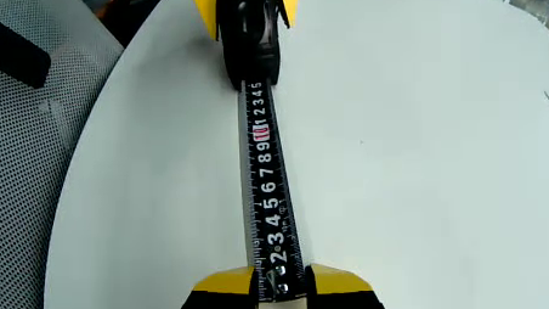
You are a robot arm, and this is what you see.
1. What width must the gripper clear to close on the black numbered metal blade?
Around 0.9 inches
